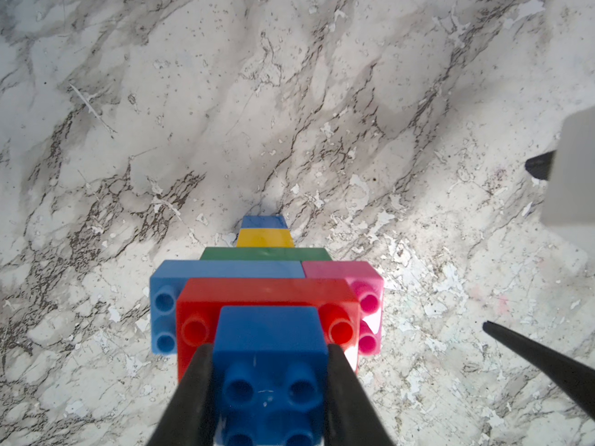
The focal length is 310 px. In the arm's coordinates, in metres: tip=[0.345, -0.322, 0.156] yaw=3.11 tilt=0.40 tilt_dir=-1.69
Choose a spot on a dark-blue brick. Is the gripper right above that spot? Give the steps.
Dark-blue brick: pixel (270, 383)
Spot straight below the gripper: (262, 357)
Offset right in the picture ≈ 0.002 m
Offset up in the picture ≈ 0.009 m (measured parallel to the ground, though from here the point appears below the landing spot)
Picture right, in the arm's axes = (cos(yaw), sin(yaw)) = (cos(3.11), sin(3.11)) = (-1.000, 0.032)
Picture up, in the arm's axes = (-sin(yaw), cos(yaw)) = (-0.032, -1.000)
Move = offset right · picture right + offset up · picture up = 0.002 · (-1.000, 0.032) + 0.009 · (-0.032, -1.000) = (-0.002, -0.009) m
Goal = tip + move = (0.345, -0.322) + (-0.002, -0.009) = (0.343, -0.331) m
Distance to move = √((-0.002)² + (-0.009)²) = 0.009 m
Lined up (within 0.02 m)? 0.009 < 0.02, so yes
